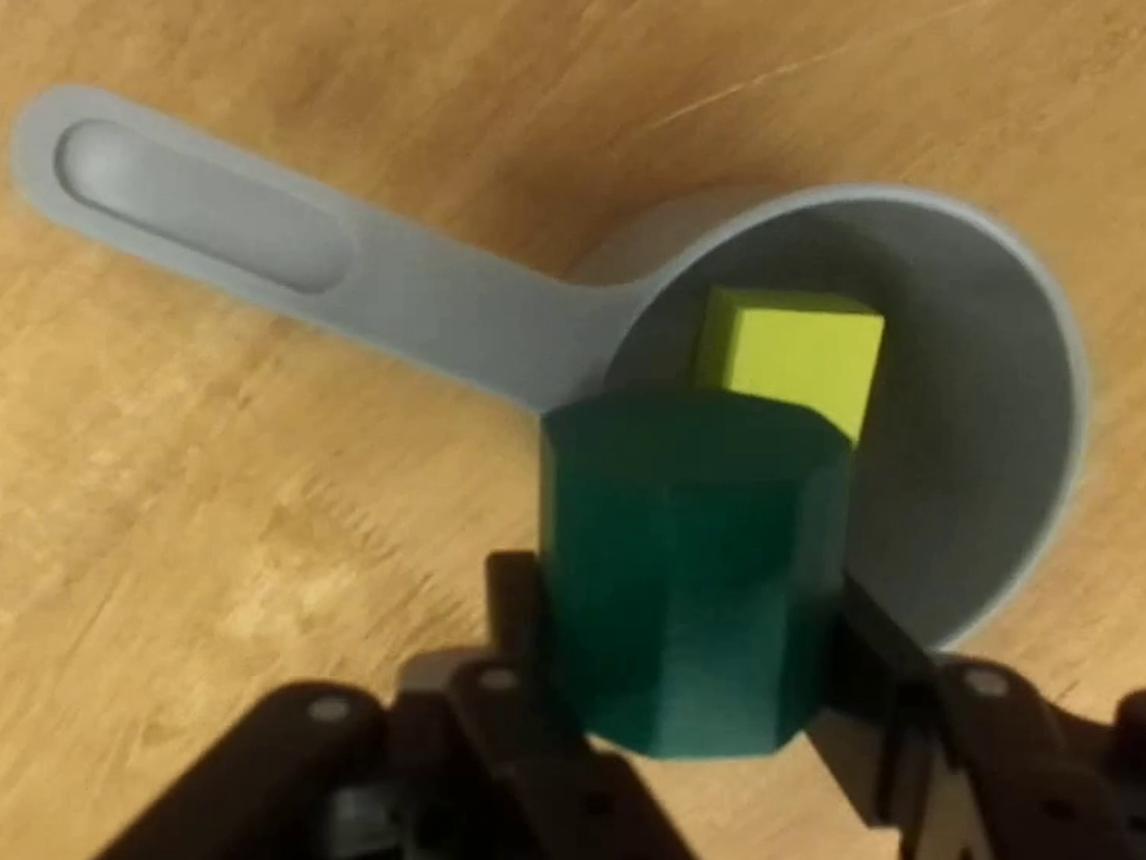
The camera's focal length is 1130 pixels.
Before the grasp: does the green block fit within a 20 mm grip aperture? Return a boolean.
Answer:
false
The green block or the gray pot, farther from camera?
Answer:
The gray pot is further away.
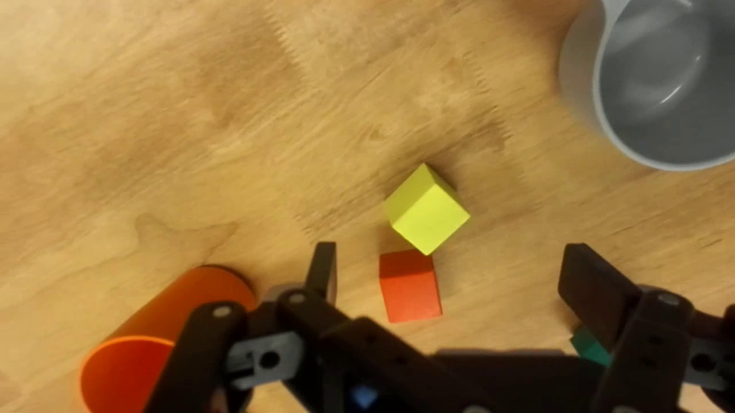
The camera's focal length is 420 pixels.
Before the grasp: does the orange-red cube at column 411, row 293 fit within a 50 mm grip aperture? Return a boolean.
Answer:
true
